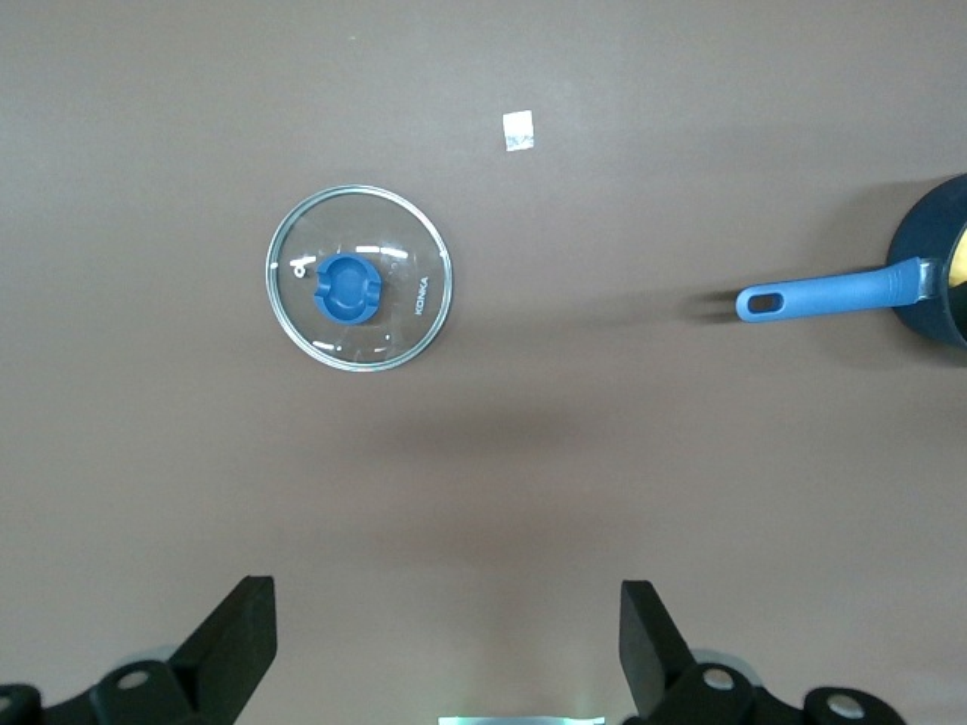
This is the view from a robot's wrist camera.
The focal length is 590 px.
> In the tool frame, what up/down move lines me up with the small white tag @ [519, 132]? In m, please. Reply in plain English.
For the arm to point straight at the small white tag @ [519, 132], its up/down shift in the gripper's own frame is 0.238 m up.
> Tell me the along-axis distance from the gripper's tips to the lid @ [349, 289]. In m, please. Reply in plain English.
Only counting the approach direction, the lid @ [349, 289] is forward of the fingertip plane by 0.339 m.
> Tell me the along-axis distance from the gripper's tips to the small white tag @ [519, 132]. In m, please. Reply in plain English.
Only counting the approach direction, the small white tag @ [519, 132] is forward of the fingertip plane by 0.370 m.
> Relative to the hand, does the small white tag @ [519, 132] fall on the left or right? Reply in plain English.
To center on the small white tag @ [519, 132], the arm must translate right.
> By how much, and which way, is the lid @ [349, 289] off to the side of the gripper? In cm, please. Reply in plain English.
The left/right gap between the gripper fingers and the lid @ [349, 289] measures 10.7 cm to the left.
